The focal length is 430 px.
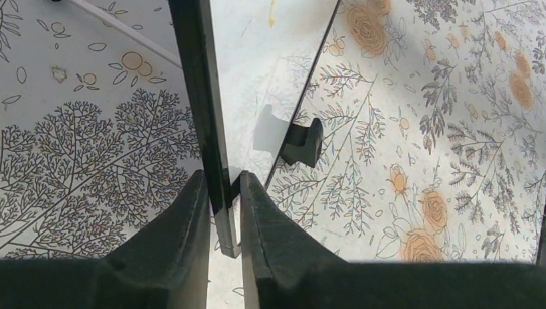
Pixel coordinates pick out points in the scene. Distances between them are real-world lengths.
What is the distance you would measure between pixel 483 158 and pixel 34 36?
0.35 metres

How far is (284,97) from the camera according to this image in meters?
0.18

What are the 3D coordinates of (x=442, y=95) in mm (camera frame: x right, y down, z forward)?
(141, -50, 371)

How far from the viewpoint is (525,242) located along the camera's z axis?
0.38m

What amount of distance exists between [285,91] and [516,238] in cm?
28.6

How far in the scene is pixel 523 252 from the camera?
37.1 centimetres

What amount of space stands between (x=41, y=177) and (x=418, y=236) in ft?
0.77

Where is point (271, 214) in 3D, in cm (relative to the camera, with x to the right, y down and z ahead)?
(-0.1, 1.4, 10.4)

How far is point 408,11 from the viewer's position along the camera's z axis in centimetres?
38.0

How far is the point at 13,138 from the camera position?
0.17 meters

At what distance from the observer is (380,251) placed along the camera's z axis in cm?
27.6

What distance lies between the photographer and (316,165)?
264mm

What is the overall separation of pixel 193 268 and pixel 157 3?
7.36 inches

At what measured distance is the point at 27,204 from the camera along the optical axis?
0.545ft

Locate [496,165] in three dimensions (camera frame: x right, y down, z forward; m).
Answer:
(0.189, 0.009, 0.386)

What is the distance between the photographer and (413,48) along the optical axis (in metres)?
0.37

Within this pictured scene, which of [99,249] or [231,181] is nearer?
[231,181]

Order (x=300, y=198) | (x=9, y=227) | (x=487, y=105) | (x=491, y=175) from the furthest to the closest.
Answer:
(x=487, y=105) > (x=491, y=175) > (x=300, y=198) > (x=9, y=227)

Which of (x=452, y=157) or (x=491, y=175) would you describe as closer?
(x=452, y=157)

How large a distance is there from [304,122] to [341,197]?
51 mm

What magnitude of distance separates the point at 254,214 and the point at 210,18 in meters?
0.05

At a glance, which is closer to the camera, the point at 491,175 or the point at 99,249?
the point at 99,249

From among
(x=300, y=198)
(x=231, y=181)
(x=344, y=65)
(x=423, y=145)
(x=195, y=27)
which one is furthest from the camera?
(x=423, y=145)
